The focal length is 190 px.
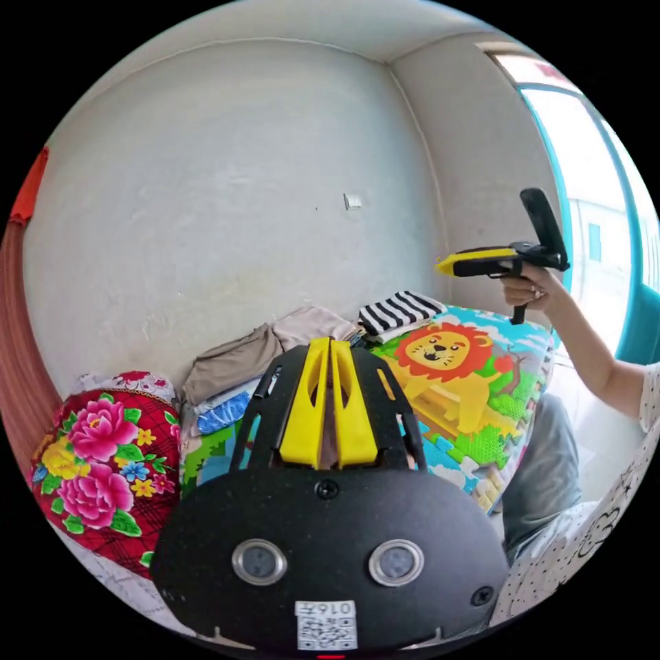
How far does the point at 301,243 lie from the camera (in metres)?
1.151

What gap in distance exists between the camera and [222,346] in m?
0.973

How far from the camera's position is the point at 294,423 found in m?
0.071

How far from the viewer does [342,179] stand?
44.86 inches

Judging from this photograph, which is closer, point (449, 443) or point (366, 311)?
point (449, 443)

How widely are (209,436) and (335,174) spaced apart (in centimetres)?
175.3

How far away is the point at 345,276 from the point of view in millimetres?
1378

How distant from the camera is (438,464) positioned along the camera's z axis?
0.404 metres

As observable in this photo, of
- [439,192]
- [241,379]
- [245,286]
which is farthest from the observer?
[439,192]

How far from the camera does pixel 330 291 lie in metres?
1.347

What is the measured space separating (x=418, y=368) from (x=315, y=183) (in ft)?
4.248

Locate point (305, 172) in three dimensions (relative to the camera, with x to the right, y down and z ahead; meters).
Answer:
(-0.175, -1.085, 1.008)

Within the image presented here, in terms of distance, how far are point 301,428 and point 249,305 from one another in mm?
1159

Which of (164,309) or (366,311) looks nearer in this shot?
(164,309)

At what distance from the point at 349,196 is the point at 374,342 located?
1.071 meters

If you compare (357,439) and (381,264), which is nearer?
(357,439)

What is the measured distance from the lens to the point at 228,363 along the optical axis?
0.866m

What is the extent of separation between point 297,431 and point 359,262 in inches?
58.35

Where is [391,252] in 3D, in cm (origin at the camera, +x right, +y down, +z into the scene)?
(51.4, -71.8, 153.9)

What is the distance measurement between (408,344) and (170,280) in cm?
135.6

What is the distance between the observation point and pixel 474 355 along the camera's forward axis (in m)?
0.725

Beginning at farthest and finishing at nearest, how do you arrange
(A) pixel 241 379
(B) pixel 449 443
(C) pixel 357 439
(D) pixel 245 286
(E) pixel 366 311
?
(E) pixel 366 311, (D) pixel 245 286, (A) pixel 241 379, (B) pixel 449 443, (C) pixel 357 439

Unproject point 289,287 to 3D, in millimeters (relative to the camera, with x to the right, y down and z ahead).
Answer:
(-274, -307, 1195)
